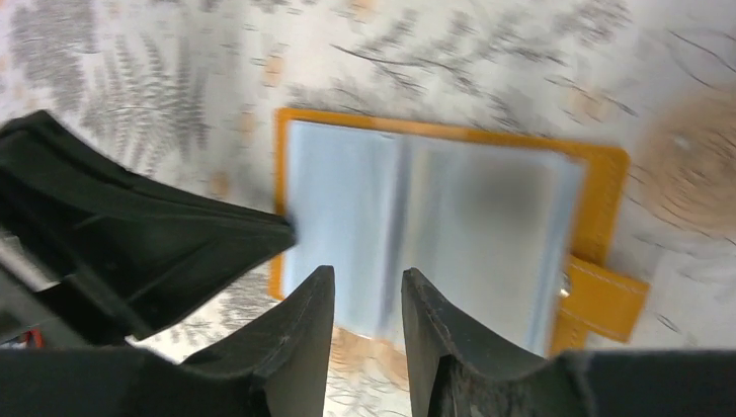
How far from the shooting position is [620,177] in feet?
0.495

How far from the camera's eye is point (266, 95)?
0.238 meters

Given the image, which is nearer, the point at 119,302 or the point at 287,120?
the point at 119,302

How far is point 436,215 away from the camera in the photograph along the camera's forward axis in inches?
7.47

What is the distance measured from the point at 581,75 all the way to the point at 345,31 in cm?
10.7

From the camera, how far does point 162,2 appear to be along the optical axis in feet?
0.920

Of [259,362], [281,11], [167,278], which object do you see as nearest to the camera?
[259,362]

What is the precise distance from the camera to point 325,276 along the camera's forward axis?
130mm

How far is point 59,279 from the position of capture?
0.165 metres

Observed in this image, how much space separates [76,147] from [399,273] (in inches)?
5.93

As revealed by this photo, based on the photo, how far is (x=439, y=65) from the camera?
0.183m

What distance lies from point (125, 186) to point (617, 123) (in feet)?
0.647

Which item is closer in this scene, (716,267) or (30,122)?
(716,267)

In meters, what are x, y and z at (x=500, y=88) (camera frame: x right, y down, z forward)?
(0.051, -0.046, 0.171)

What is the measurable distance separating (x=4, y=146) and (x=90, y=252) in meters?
0.049

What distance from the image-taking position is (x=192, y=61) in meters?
0.269

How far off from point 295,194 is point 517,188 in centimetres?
11.5

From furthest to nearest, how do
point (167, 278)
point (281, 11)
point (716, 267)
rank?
point (281, 11) > point (167, 278) > point (716, 267)

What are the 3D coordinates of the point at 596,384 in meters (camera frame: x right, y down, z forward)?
(0.017, 0.013, 0.031)

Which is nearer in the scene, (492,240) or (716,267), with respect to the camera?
(716,267)

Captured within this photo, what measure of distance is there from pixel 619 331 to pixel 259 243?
0.515 feet

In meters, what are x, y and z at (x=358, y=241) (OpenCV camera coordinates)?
(-0.004, 0.016, 0.213)

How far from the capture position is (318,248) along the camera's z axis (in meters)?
0.227
